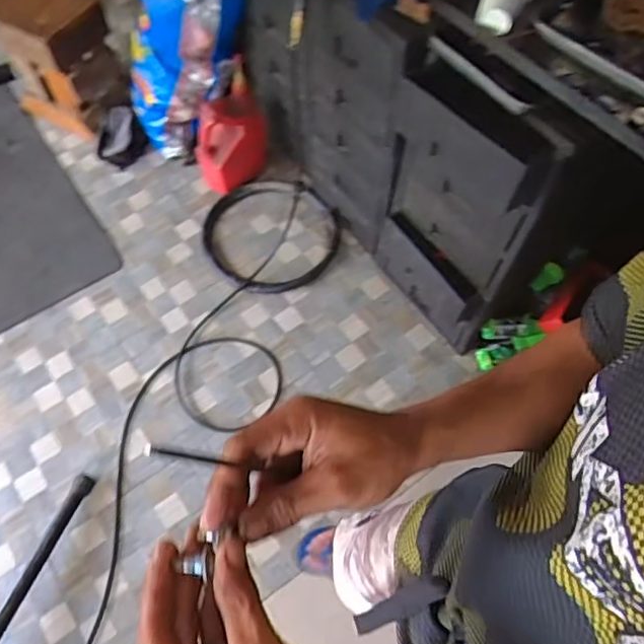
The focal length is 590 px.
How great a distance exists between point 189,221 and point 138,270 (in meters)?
0.230

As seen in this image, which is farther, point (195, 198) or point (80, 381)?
point (195, 198)

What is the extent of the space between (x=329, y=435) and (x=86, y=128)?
6.432ft

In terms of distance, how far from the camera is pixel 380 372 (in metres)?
1.569

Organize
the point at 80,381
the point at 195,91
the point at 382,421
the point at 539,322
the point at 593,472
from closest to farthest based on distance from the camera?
1. the point at 593,472
2. the point at 382,421
3. the point at 539,322
4. the point at 80,381
5. the point at 195,91

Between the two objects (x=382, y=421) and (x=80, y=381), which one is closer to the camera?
(x=382, y=421)

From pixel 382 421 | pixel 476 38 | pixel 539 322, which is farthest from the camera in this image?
pixel 539 322

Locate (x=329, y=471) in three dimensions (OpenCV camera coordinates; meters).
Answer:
(0.004, 0.087, 0.349)

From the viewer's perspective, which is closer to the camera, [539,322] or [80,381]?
[539,322]

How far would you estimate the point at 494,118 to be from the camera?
0.992 m

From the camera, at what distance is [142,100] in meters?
1.871

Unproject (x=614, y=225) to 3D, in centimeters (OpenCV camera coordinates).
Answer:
(68.9, -22.8, 141.9)

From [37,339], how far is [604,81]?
149.4cm

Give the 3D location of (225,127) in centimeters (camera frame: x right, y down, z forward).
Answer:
(-28.5, -57.5, 173.0)

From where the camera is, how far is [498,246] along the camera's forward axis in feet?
3.939

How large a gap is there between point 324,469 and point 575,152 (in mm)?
828

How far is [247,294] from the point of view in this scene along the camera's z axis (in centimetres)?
169.5

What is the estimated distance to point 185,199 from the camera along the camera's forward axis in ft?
6.120

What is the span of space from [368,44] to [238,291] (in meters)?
0.751

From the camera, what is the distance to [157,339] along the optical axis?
165.4cm

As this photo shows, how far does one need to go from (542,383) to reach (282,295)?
4.232ft

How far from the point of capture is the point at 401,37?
3.902 feet

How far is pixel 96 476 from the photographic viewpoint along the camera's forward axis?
146.9 centimetres
